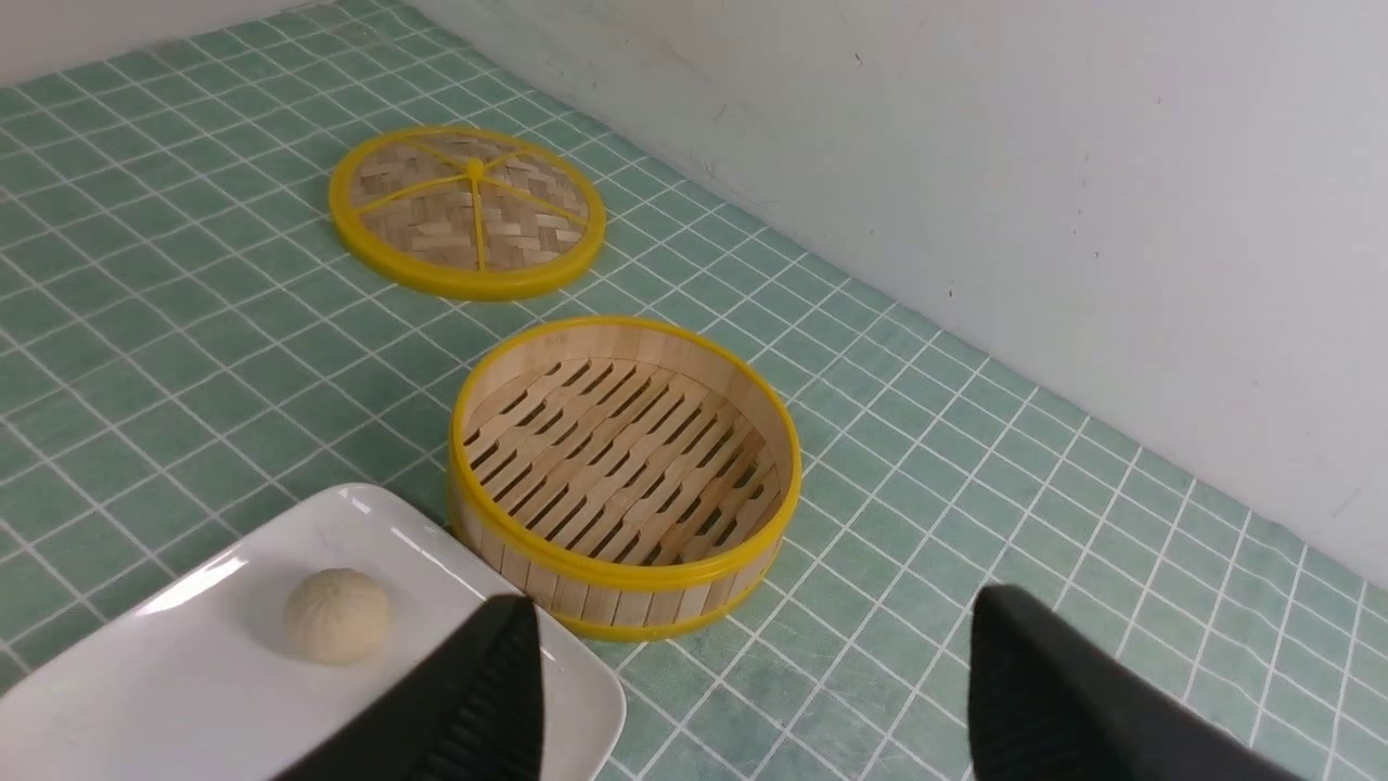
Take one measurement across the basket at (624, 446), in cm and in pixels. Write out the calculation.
Physical size ≈ 22.8 cm
Edges: (483, 360), (762, 577)
Size in the image = sqrt((762 - 483)^2 + (577 - 360)^2) = 353 px
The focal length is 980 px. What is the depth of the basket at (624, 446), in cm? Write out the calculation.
Distance from the camera = focal length * physical size / size in the image = 980 * 22.8 / 353 = 63.3 cm
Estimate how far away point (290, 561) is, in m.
0.566
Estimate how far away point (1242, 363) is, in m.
0.761
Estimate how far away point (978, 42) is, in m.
0.749
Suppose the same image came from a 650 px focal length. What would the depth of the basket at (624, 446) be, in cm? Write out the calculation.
Distance from the camera = focal length * physical size / size in the image = 650 * 22.8 / 353 = 42.0 cm
